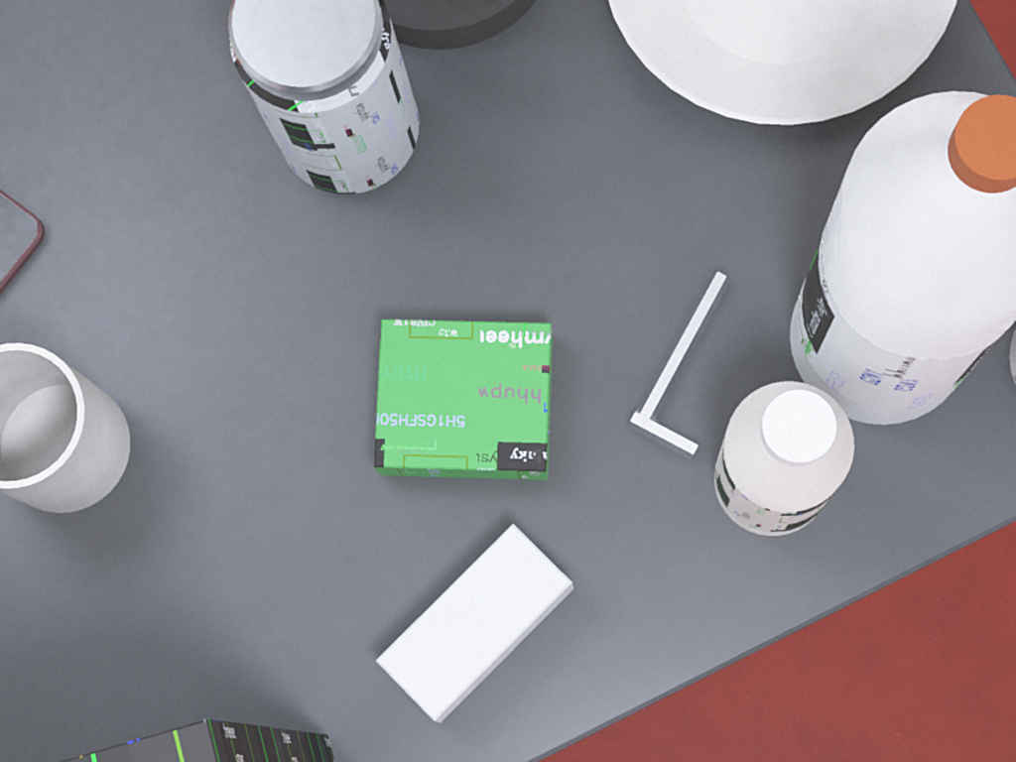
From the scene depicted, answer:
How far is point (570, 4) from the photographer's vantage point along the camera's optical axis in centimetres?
101.5

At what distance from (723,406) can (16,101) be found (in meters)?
0.40

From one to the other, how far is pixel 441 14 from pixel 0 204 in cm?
24.3

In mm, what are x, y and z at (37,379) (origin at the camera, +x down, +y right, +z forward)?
(-1, -230, 968)

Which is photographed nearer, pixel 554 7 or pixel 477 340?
pixel 477 340

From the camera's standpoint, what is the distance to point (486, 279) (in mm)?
990

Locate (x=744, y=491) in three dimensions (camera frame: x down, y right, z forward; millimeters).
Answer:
(48, 103, 864)

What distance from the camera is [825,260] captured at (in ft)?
2.66

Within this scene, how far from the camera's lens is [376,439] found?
0.95 meters

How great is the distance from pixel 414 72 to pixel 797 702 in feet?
3.23

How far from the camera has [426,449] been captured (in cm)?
94.5

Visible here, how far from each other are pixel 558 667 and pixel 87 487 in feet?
0.79

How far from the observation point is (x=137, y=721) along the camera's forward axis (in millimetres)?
956

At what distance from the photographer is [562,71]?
100.8cm

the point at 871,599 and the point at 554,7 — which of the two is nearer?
the point at 554,7

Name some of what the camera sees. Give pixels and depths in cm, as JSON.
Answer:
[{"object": "bottle", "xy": [783, 457], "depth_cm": 81.3}, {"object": "block", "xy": [475, 624], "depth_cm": 92.2}]

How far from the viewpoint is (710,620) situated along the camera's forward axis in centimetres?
95.1
